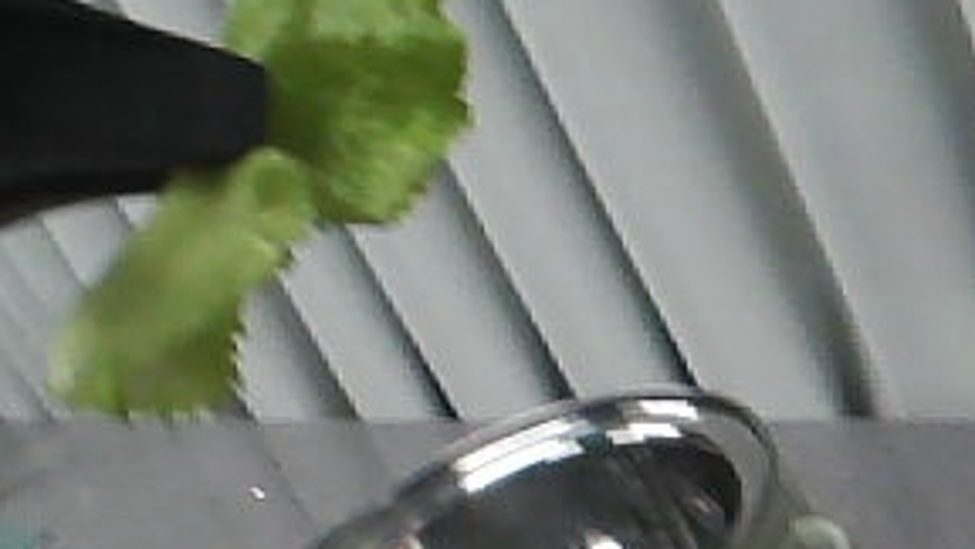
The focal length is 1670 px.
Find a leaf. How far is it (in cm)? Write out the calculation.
Position in the image: (150, 337)
Edges: (111, 411), (290, 156)
Apparent size = √((290 - 111)² + (411 - 156)²) = 312 px
Real size ≈ 6.8 cm
Depth = focal length × real size / apparent size = 1670 × 6.8 / 312 = 36.4 cm
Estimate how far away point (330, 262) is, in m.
1.171
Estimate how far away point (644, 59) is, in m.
0.874
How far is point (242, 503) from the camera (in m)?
1.212
